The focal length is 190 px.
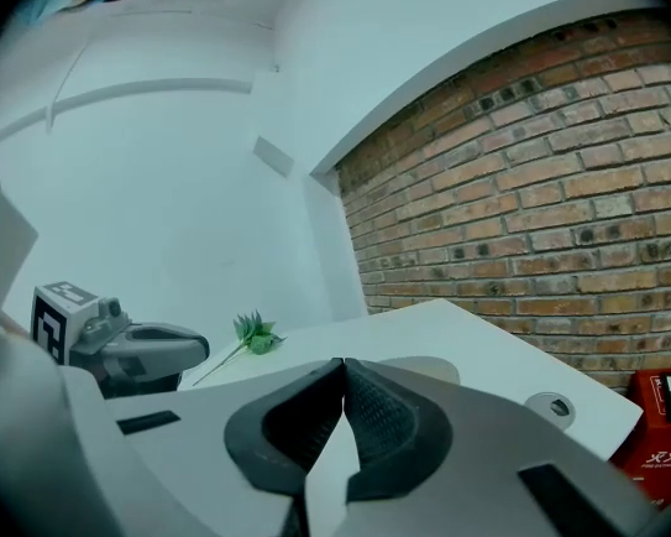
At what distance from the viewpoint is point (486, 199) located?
1.389ft

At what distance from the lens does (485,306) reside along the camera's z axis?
480 mm

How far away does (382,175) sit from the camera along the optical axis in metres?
0.702

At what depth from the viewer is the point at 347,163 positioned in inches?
33.19

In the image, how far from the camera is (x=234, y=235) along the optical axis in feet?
2.542

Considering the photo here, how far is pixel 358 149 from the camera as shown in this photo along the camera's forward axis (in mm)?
767

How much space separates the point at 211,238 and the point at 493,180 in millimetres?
1043

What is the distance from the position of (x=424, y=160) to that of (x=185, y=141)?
1.087 m

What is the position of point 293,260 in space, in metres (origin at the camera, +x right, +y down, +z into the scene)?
(-0.205, -0.039, 0.895)

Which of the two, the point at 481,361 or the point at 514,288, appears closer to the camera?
the point at 481,361

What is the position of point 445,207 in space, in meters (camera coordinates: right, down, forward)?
(0.355, -0.199, 0.531)

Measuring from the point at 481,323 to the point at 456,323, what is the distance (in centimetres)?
6.0

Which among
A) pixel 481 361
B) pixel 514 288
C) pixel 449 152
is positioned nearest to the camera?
pixel 481 361

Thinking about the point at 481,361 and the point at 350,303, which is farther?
the point at 350,303

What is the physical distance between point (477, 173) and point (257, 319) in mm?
815

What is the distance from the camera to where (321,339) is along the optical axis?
1.738 feet

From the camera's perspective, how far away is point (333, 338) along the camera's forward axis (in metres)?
0.521

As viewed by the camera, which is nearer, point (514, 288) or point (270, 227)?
point (514, 288)

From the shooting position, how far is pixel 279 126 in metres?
0.893

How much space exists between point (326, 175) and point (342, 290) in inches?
23.68

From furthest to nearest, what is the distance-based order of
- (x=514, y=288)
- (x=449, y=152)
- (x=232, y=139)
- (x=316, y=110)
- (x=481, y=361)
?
(x=232, y=139) > (x=316, y=110) > (x=449, y=152) > (x=514, y=288) > (x=481, y=361)

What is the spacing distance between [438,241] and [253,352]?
686mm

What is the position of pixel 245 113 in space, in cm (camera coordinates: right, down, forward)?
(-52.1, -88.2, 82.2)
